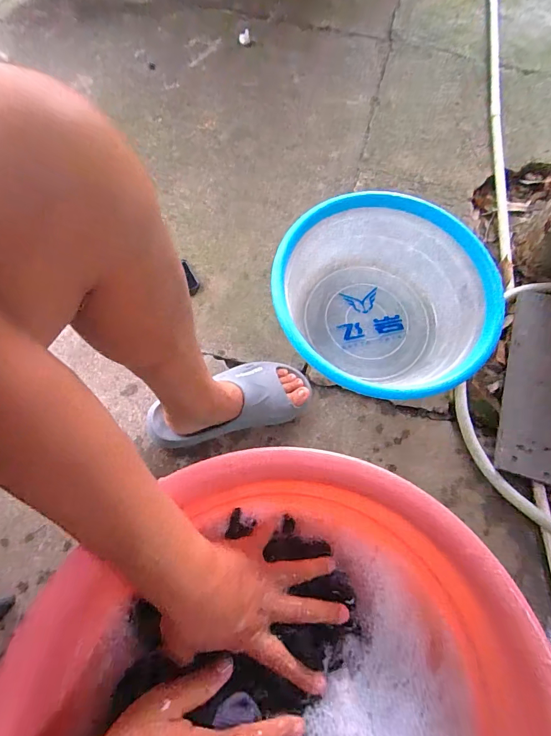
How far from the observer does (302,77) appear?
1.023 meters

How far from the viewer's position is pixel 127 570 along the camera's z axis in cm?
28.1

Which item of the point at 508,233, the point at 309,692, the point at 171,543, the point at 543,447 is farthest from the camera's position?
the point at 508,233

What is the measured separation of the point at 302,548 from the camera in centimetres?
42.1

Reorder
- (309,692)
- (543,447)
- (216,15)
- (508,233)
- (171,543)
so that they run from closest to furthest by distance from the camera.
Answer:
(171,543) < (309,692) < (543,447) < (508,233) < (216,15)

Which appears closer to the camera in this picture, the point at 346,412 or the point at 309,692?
the point at 309,692

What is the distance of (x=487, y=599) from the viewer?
1.128ft

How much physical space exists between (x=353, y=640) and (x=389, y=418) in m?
0.406

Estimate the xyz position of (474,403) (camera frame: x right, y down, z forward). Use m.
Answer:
(0.381, 0.068, 0.730)

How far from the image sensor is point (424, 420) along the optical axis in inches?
28.54

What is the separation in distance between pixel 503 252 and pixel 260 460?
80.5 cm

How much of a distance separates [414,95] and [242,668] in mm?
1250

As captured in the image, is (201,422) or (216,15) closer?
(201,422)

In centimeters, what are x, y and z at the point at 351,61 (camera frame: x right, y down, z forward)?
(21.7, -87.1, 108.6)

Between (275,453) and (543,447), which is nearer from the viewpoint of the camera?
(275,453)

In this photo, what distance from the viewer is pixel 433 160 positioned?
35.96 inches

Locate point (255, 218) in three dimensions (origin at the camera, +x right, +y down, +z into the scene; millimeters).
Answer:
(-46, -338, 866)

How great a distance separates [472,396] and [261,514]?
51.3 centimetres

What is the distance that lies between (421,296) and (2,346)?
77.3 centimetres

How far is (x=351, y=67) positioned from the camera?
1080 millimetres

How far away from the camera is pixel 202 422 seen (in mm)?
605

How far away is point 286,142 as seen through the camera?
3.048 feet

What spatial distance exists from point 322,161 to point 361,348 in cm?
50.1
